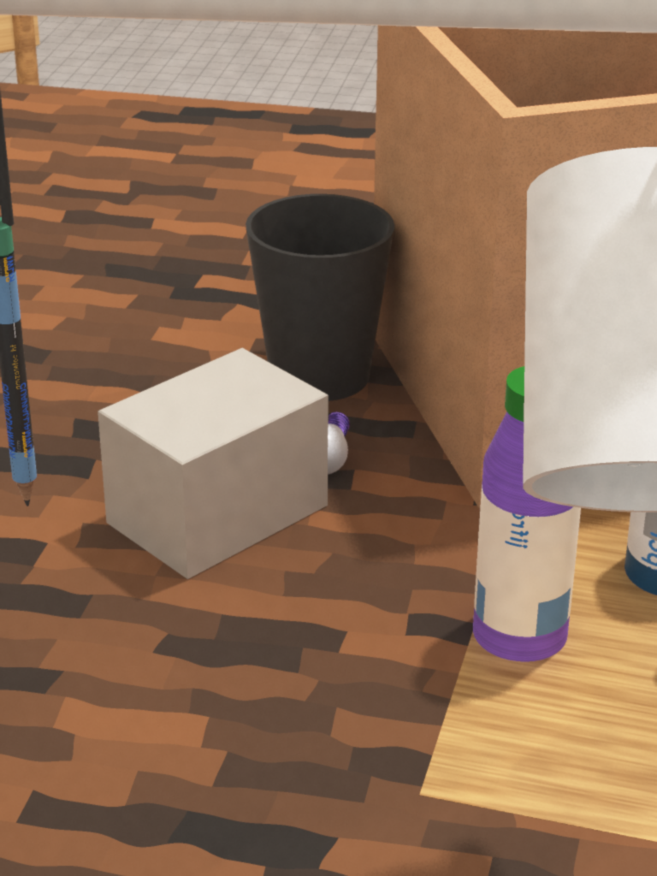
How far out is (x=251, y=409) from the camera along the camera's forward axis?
2.850 feet

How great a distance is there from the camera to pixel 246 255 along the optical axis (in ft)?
3.852

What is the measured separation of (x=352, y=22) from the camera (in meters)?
0.534

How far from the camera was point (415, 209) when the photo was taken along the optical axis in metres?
0.955

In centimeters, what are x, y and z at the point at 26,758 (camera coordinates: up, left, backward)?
(-14.0, 13.2, -75.4)

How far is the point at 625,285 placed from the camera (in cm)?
54.9

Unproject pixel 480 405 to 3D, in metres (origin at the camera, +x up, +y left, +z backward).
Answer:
(0.017, -0.079, -0.892)

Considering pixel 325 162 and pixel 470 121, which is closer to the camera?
pixel 470 121

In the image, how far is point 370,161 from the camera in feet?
4.303

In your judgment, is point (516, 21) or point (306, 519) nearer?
point (516, 21)

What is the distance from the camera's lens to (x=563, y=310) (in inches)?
22.06

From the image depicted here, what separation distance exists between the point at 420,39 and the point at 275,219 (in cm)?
15.6

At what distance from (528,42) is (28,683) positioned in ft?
1.541

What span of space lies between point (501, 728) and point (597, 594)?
0.113 metres

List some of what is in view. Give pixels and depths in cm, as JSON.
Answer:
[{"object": "cup", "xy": [321, 291], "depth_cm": 96.1}, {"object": "pen", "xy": [14, 372], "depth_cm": 61.3}]

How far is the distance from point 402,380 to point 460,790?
34.4cm

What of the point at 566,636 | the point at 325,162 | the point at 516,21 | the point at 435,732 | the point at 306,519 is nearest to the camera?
the point at 516,21

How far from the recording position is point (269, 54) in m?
3.820
